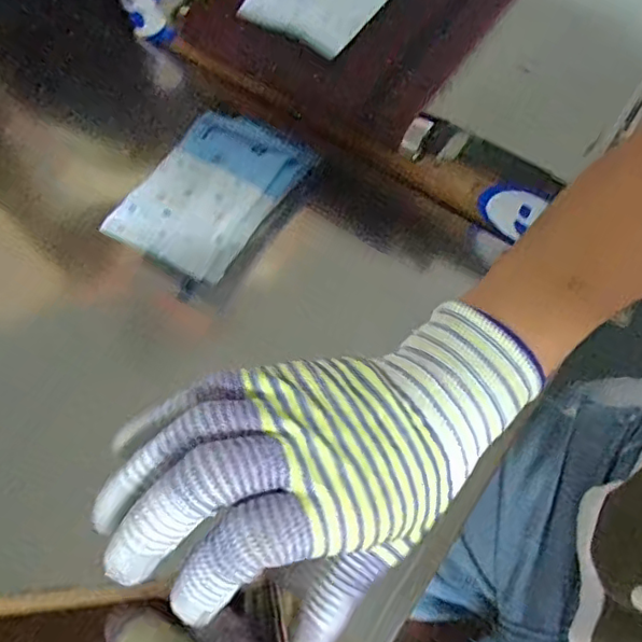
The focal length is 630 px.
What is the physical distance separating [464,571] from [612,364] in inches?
11.36

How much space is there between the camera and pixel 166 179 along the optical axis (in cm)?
46.5

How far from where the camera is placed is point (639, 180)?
0.311m

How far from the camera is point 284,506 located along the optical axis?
8.02 inches

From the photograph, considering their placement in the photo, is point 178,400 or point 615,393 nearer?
point 178,400

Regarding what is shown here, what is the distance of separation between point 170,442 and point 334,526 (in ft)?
0.199

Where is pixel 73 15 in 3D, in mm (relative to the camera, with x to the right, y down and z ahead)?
(-298, -370, 777)

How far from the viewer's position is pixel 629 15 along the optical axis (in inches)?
59.02

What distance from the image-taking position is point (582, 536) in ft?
1.370

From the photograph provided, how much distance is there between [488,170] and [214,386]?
29.9 centimetres

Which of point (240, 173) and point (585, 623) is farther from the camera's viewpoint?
point (240, 173)

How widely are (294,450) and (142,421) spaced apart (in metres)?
0.060

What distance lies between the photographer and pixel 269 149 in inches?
18.97

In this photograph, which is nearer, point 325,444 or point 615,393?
point 325,444

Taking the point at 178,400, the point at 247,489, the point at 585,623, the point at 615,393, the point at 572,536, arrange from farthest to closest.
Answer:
the point at 615,393 → the point at 572,536 → the point at 585,623 → the point at 178,400 → the point at 247,489

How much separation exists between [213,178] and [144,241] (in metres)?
0.069

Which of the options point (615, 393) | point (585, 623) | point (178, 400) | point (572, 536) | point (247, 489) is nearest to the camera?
point (247, 489)

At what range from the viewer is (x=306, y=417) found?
0.220m

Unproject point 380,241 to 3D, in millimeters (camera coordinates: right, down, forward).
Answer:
(55, -72, 563)

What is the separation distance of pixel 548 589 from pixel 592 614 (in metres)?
0.056

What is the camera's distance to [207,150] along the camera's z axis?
47.2 cm

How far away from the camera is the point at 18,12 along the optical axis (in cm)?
74.1

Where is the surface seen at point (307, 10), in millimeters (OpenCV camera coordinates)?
(-9, -224, 453)
